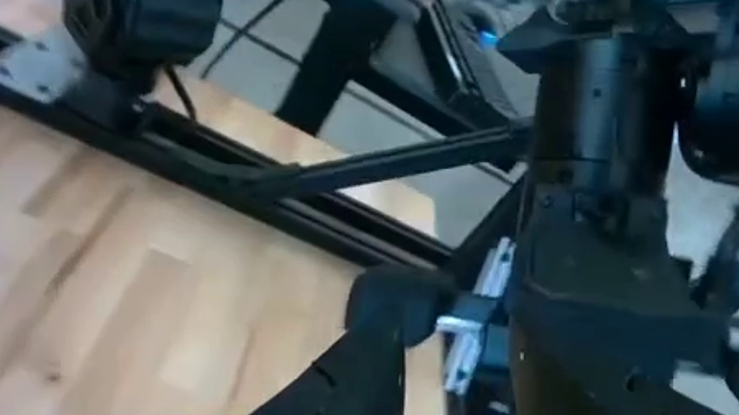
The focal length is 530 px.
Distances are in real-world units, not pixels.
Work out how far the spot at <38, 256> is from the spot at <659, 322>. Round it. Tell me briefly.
The distance is about 15 inches.

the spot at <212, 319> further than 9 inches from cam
yes

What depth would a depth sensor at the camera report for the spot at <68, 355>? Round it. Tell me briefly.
That's 13 inches.

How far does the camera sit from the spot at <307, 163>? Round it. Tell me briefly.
I'd estimate 24 inches.

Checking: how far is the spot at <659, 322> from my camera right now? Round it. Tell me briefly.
5 inches, roughly.

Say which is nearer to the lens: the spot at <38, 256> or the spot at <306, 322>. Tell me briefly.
The nearer one is the spot at <38, 256>.

